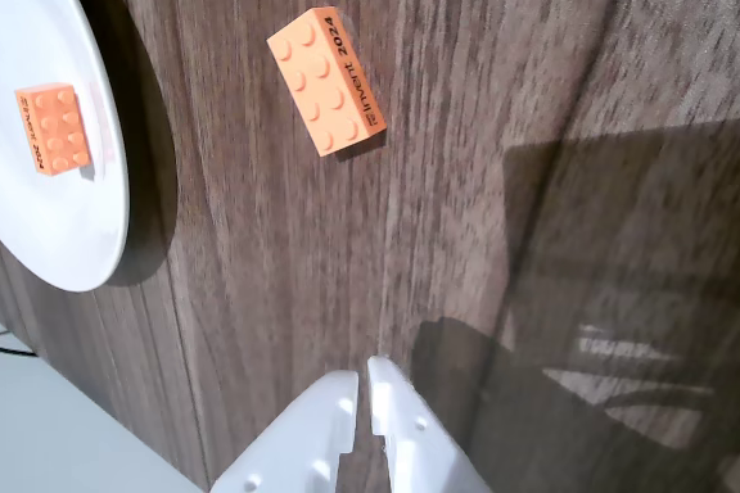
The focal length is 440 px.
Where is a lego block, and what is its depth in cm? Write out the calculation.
Location: (312, 50)
Endpoints: (298, 19), (355, 142)
Span in pixels = √((355 − 298)² + (142 − 19)²) = 136 px
Real span ≈ 3.4 cm
Distance = focal length × real span / span in pixels = 440 × 3.4 / 136 = 11.0 cm
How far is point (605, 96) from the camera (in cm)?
9.2
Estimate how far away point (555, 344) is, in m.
0.117
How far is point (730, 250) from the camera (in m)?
0.089
